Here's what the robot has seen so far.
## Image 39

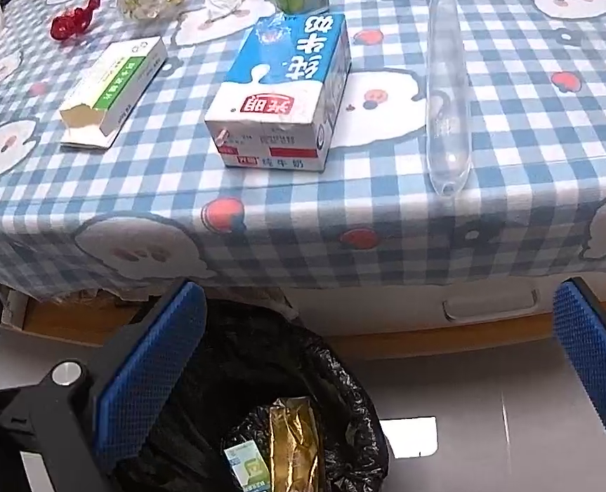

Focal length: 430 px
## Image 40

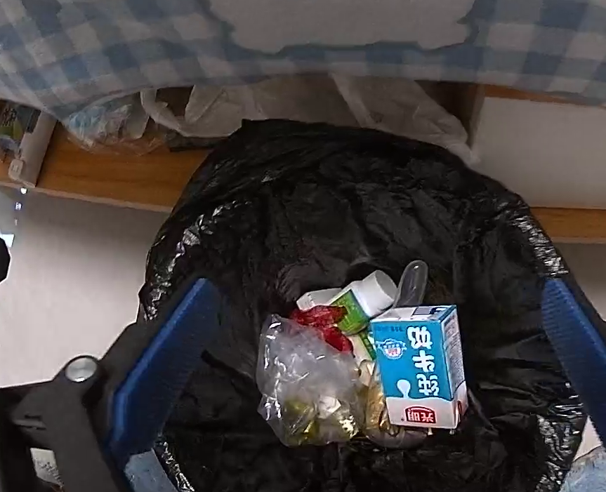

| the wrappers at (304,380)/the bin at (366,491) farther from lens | the wrappers |
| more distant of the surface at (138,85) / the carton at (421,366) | the carton at (421,366) |
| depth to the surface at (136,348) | 88 millimetres |
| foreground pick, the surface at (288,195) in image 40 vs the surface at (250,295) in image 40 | the surface at (288,195) in image 40 |
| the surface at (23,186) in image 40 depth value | 456 millimetres |
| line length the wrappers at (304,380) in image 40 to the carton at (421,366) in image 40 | 102 millimetres |
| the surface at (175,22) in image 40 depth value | 145 millimetres |
